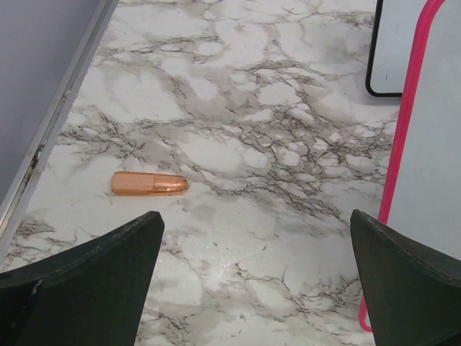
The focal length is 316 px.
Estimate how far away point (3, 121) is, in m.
0.373
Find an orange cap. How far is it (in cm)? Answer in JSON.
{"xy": [149, 182], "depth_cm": 36.1}
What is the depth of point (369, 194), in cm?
38.9
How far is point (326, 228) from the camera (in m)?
0.369
